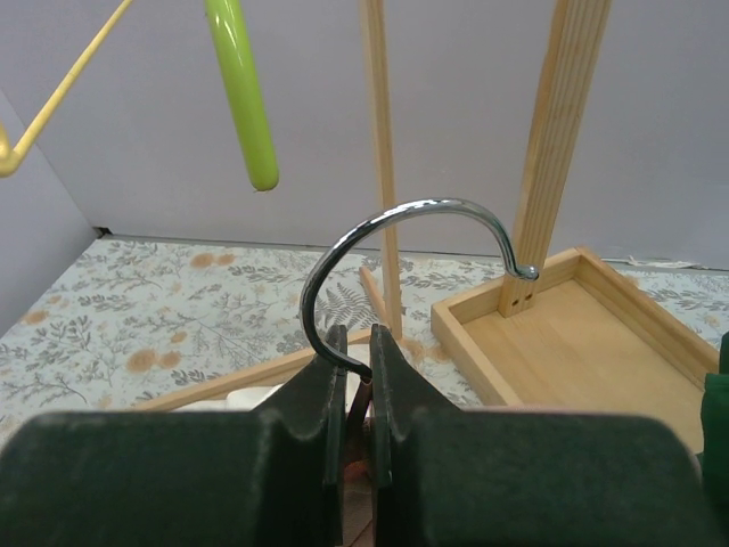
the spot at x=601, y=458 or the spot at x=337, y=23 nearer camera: The spot at x=601, y=458.
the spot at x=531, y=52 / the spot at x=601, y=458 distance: 23 inches.
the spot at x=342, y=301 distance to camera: 25 inches.
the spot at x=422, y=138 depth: 24 inches.
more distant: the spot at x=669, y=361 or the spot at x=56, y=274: The spot at x=56, y=274.
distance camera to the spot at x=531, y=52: 20 inches.
